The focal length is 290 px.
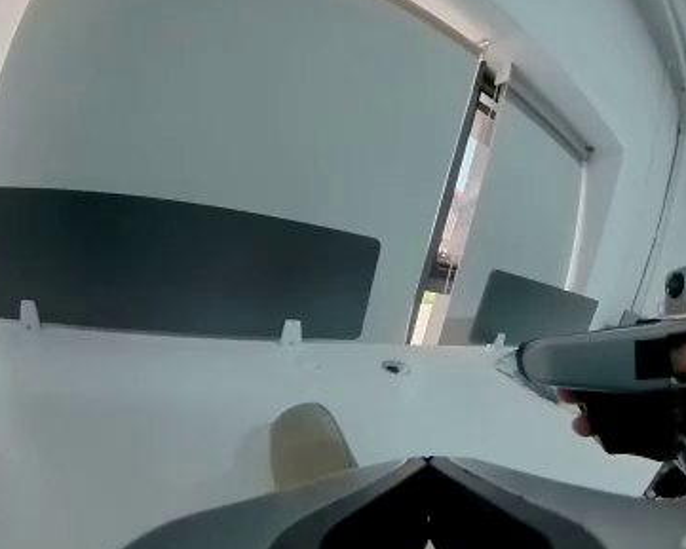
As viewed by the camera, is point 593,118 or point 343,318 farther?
point 593,118

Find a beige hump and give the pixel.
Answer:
[310, 441]

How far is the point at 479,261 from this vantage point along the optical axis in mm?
1014

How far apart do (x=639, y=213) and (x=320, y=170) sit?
1820 millimetres

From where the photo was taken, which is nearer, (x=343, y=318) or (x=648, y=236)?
(x=343, y=318)

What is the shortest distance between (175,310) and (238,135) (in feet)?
1.333

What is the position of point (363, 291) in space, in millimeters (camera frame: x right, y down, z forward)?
(44, 37, 634)

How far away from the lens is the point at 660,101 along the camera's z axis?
102.3 centimetres

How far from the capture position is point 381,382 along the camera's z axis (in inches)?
20.17

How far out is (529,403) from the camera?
0.484 metres

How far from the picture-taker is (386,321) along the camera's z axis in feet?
2.948

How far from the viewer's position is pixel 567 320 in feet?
2.950

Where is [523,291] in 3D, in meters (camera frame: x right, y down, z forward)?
(0.559, 0.040, 0.781)

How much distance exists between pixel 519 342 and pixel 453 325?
275 millimetres

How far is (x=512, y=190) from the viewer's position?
99.2 centimetres

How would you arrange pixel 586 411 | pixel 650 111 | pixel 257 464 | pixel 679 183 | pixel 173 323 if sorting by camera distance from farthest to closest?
pixel 679 183, pixel 650 111, pixel 173 323, pixel 257 464, pixel 586 411

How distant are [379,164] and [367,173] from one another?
0.142ft

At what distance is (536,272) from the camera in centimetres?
116.4
